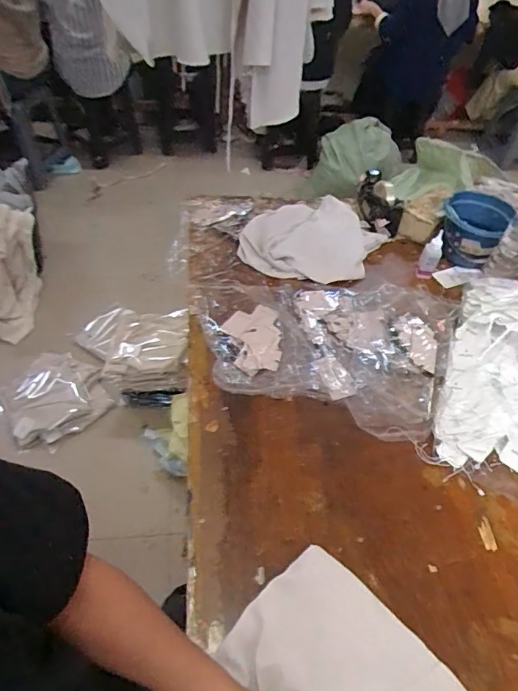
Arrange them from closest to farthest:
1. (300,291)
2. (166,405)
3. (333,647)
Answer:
(333,647)
(300,291)
(166,405)

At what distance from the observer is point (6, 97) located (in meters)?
2.171

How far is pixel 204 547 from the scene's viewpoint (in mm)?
703

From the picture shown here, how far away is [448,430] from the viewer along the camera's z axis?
85.3cm

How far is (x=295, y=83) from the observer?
93.5cm

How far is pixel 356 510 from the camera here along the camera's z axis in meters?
0.763

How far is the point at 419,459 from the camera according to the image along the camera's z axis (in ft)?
2.722

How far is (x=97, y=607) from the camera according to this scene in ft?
1.412

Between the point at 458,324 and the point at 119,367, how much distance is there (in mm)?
1047

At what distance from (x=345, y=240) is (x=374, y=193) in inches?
7.83

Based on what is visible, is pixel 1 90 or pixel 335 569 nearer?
pixel 335 569

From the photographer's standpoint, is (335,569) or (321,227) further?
(321,227)

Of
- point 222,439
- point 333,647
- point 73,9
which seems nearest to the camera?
point 333,647

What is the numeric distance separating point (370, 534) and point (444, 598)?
0.440 feet

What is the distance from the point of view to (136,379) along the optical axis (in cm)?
155.2

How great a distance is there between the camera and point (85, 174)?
2316 mm

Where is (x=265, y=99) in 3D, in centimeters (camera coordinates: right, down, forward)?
(1.3, -49.9, 93.5)

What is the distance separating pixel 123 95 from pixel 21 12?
647 millimetres

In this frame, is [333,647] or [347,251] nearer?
[333,647]

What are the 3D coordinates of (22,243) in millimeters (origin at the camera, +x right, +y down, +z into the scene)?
(-901, -387, 1755)

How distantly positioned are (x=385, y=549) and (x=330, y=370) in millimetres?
343

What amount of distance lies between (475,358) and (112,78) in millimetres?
2065

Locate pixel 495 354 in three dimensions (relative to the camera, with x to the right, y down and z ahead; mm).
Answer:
(480, 19, 934)
